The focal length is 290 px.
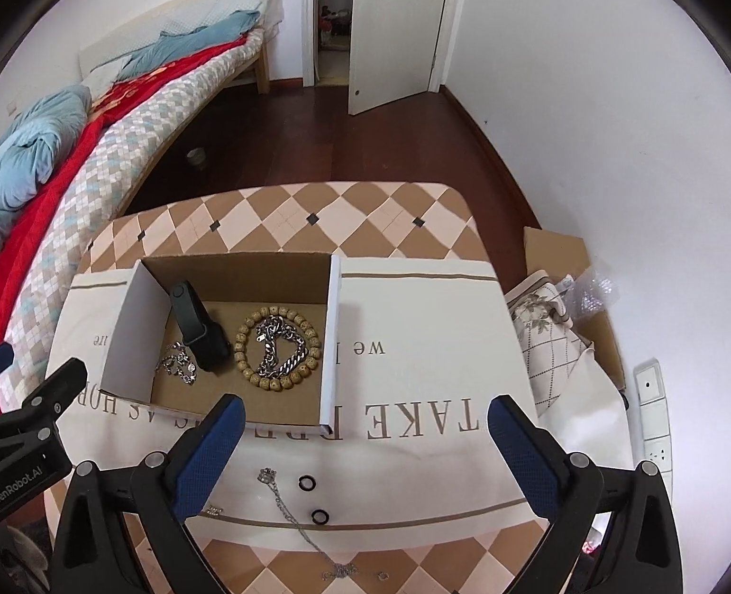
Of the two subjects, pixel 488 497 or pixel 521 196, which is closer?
pixel 488 497

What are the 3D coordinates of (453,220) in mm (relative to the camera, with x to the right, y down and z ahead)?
(107, -94, 338)

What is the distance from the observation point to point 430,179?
1.108 metres

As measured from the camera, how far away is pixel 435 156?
1.207 metres

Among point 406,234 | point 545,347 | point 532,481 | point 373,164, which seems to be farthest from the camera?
point 373,164

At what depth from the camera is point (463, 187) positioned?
110.4 centimetres

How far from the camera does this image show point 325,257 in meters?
0.214

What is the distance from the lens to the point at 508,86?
3.051 feet

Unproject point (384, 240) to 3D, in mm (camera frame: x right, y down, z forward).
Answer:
(20, -61, 313)

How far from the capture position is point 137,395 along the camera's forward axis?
0.186 m

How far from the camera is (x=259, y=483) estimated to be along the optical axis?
0.606 ft

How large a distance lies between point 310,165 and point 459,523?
1.219m

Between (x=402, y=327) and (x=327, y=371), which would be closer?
(x=327, y=371)

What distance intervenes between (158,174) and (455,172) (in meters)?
1.412

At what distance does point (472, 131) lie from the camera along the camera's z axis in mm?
1351

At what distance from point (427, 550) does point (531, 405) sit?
0.162 metres

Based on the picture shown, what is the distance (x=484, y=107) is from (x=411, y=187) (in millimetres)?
1307

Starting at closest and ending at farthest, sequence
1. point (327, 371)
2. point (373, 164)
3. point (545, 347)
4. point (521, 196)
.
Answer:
1. point (327, 371)
2. point (545, 347)
3. point (521, 196)
4. point (373, 164)

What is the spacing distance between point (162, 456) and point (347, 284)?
0.233 meters

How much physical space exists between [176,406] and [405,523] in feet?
0.714

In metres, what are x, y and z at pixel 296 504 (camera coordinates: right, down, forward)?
(-0.054, 0.158, 0.179)

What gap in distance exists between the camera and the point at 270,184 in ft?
3.399

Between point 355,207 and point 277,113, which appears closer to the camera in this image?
point 355,207
